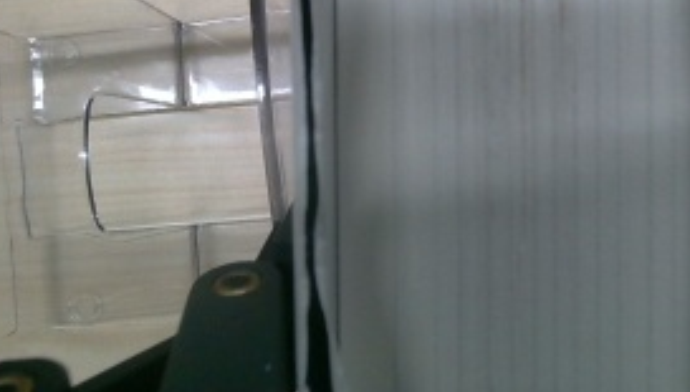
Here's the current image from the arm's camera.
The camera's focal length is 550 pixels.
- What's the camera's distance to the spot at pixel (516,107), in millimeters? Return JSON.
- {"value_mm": 60}
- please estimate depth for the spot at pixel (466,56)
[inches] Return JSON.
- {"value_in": 2.4}
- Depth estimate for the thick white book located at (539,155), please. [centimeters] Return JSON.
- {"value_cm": 6.0}
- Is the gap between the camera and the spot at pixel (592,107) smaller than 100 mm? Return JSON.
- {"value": true}
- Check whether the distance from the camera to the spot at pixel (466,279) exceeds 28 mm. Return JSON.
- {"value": true}
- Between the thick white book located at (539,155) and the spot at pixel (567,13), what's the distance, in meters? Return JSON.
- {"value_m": 0.016}
